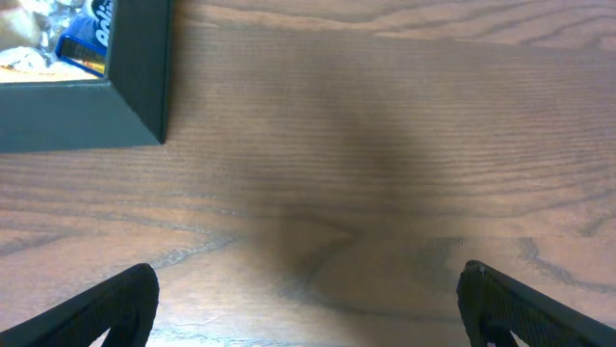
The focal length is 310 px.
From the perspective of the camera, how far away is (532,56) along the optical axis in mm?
290

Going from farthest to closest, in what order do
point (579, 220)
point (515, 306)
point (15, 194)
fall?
point (579, 220), point (15, 194), point (515, 306)

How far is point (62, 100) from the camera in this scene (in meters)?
0.16

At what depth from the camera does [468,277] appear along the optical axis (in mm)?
90

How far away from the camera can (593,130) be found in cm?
26.8

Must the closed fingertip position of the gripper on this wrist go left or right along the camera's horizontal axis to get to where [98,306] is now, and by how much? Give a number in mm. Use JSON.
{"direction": "left", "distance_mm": 47}

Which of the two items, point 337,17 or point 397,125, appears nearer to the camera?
point 397,125

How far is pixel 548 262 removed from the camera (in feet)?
0.74

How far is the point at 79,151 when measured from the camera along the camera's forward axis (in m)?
0.22

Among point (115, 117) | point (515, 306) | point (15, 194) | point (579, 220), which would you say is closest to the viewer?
point (515, 306)

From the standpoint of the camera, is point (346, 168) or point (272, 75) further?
point (272, 75)

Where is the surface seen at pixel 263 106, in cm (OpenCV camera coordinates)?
(-3.3, -5.2, 24.7)

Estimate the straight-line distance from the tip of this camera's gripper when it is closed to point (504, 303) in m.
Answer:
0.05

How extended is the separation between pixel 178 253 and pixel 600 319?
0.29m

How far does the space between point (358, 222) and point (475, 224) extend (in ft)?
0.29

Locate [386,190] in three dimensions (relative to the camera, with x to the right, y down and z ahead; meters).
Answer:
(0.060, 0.014, 0.233)

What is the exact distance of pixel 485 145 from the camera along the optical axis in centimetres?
25.4

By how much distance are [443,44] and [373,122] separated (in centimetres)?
11.1

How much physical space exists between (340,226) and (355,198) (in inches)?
0.97

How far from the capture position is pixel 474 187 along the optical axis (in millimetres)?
240

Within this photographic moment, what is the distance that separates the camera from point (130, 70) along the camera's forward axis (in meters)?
0.18

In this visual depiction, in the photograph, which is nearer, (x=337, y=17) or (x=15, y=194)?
(x=15, y=194)

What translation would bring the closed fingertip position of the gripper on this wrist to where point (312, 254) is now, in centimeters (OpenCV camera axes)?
(0.5, 2.1, 11.7)

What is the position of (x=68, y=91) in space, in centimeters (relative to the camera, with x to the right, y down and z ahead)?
(-11.9, -4.1, 15.6)

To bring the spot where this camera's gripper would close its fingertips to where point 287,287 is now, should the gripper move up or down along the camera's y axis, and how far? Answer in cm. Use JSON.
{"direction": "down", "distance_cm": 4.1}

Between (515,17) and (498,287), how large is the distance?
33.1 centimetres

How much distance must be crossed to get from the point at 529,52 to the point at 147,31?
0.33m
